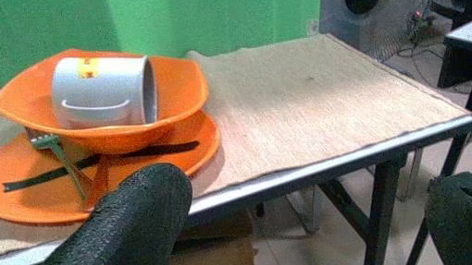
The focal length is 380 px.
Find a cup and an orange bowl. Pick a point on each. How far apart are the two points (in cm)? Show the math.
Cup: at (105, 91), depth ≈ 32.1 cm
Orange bowl: at (24, 101), depth ≈ 35.7 cm
Offset across the image ≈ 9.4 cm
Depth offset = 35.7 − 32.1 = 3.6 cm
Straight-line distance = √(offset across the image² + depth offset²) = √(9.4² + 3.6²) = 10.1 cm
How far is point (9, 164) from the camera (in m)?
0.38
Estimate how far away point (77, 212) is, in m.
0.31
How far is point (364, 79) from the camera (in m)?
0.52
